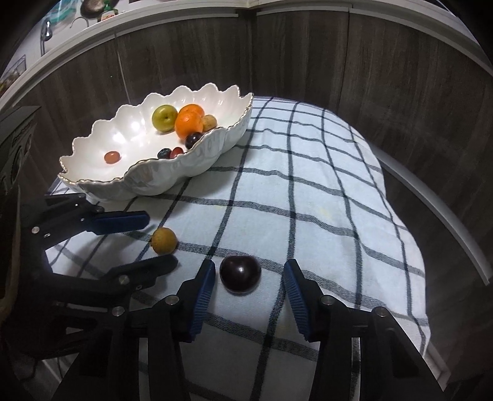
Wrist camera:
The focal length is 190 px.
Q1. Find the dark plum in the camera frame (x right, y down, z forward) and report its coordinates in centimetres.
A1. (-0.5, 3.9, 11.6)

